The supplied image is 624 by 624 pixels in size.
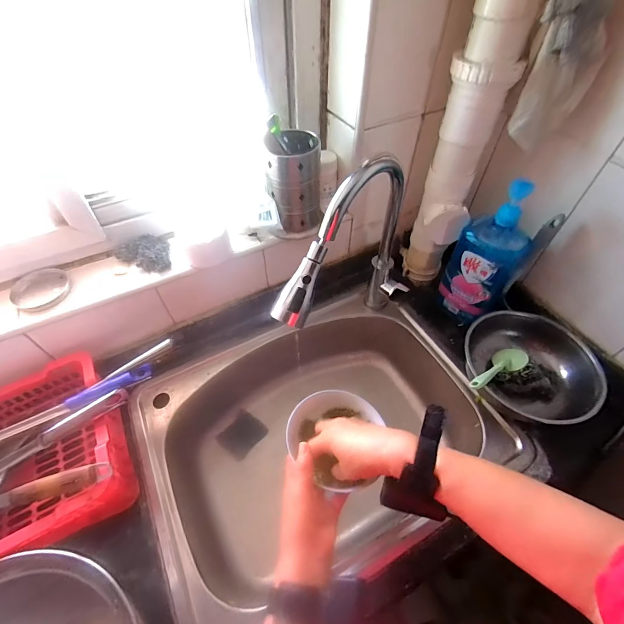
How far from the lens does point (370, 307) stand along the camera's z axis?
2.462 feet

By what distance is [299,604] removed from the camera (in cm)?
32.1

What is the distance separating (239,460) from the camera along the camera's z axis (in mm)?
710

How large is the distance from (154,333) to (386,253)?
477mm

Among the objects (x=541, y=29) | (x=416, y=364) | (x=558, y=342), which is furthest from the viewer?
(x=416, y=364)

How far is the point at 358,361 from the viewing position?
0.836 m

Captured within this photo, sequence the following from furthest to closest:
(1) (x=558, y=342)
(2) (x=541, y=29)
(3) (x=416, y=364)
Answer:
(3) (x=416, y=364) → (1) (x=558, y=342) → (2) (x=541, y=29)

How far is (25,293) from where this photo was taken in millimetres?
546

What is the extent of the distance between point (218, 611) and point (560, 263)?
0.800m

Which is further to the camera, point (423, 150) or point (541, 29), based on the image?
point (423, 150)

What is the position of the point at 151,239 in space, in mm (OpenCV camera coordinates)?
(-273, -123, 565)

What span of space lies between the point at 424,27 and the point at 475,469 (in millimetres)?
620

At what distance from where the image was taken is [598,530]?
27.1cm

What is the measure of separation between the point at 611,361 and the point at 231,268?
719 mm

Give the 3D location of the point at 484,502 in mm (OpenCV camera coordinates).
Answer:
(161, 179, 311)

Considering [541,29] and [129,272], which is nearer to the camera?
[541,29]

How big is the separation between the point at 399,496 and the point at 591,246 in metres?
0.540

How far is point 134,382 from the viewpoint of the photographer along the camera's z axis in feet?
1.733

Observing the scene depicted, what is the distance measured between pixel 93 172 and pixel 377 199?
1.699 feet

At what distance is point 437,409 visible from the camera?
375 mm

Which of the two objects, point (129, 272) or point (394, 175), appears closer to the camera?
point (394, 175)

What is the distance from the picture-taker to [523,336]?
656mm

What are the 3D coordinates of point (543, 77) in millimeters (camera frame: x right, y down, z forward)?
(315, -319, 461)
